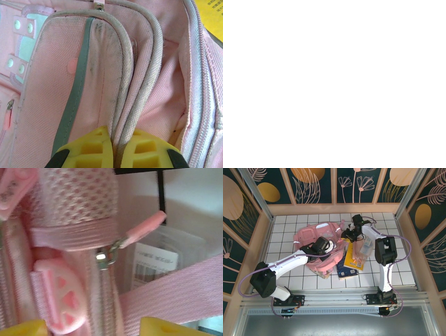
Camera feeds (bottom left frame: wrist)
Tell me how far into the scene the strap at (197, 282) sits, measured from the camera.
approximately 11 cm
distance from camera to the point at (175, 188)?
approximately 13 cm
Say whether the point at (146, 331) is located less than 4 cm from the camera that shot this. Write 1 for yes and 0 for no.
0
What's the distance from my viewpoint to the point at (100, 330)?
approximately 11 cm
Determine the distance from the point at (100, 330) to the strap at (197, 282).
approximately 5 cm
